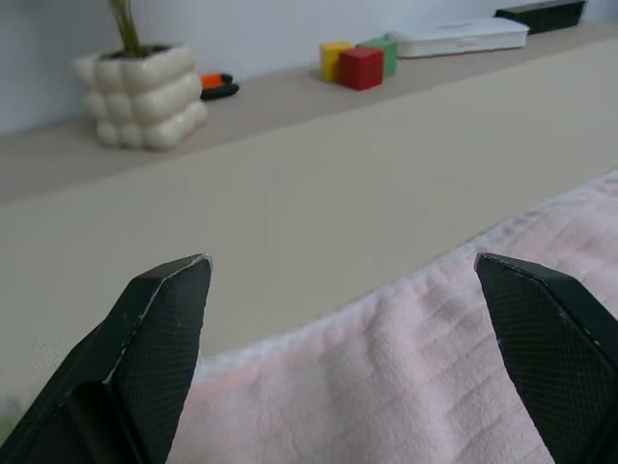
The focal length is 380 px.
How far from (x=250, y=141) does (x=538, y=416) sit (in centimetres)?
32.6

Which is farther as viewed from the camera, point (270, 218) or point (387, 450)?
point (270, 218)

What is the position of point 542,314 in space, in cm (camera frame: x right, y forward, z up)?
(4.6, 7.4, -1.6)

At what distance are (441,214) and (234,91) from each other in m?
0.34

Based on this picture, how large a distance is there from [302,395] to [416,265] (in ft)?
0.31

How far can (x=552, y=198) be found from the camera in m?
0.24

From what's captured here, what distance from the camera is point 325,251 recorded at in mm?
218

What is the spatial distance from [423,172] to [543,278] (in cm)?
21.9

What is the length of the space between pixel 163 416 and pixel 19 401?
12.9cm

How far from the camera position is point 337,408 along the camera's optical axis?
0.467 feet

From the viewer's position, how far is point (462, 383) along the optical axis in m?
0.15

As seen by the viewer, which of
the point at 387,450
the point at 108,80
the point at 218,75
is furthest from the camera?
the point at 218,75

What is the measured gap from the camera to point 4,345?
0.18 meters

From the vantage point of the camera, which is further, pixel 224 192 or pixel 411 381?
pixel 224 192

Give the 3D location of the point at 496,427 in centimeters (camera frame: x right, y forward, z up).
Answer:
(6.6, 13.1, -6.8)

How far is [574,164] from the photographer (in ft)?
0.91

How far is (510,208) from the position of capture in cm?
23.8

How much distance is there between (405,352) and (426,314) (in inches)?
0.95

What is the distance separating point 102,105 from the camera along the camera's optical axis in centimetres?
35.1

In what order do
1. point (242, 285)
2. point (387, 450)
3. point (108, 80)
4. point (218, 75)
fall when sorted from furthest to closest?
point (218, 75)
point (108, 80)
point (242, 285)
point (387, 450)

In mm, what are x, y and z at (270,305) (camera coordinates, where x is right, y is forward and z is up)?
(-19, 187, -35)

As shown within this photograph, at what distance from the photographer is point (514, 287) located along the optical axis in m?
0.09

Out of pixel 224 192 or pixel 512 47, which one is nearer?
pixel 224 192
